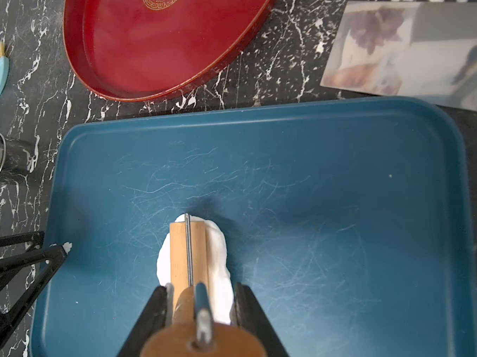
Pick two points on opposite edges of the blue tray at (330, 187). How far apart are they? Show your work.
Physical span: about 39.1 cm
Opposite edges: (46, 233), (471, 233)
Span in the image = 471 - 46 = 425 px
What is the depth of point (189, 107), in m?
0.248
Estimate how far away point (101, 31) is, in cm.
32.3
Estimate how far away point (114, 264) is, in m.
0.248
